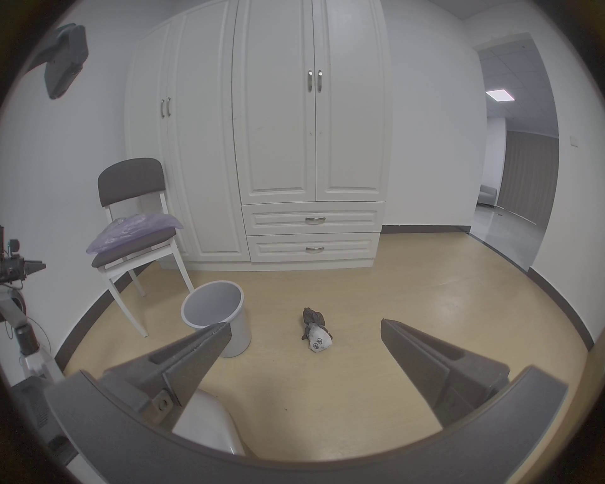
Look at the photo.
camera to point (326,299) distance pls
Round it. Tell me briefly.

Maybe 82 cm.

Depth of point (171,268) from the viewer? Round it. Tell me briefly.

104 cm from the camera.

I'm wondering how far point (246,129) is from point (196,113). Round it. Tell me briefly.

Straight line: 30 cm.

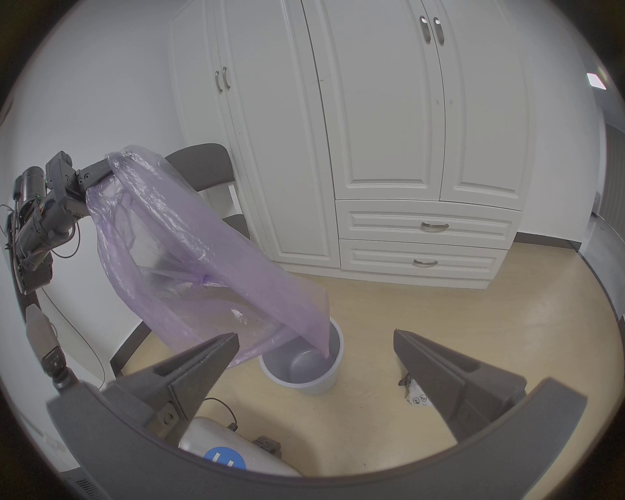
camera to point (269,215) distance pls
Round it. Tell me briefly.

Maybe 82 cm.

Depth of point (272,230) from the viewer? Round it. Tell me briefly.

87 cm from the camera.

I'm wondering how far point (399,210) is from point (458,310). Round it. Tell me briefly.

Straight line: 54 cm.

